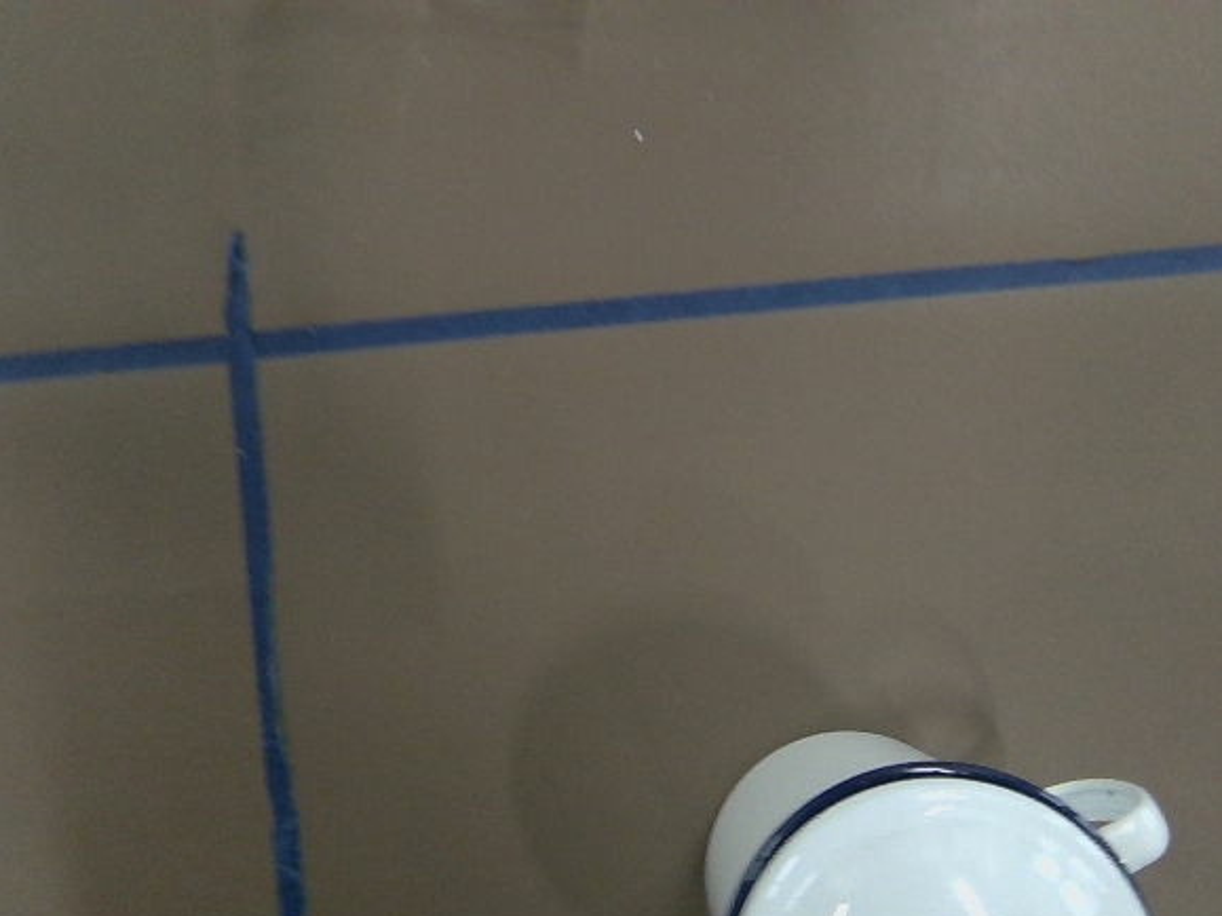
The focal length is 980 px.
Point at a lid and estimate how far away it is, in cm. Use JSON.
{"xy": [936, 887], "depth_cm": 23.2}
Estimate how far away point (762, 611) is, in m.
0.34
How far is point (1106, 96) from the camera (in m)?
0.36
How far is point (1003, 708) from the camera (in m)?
0.34
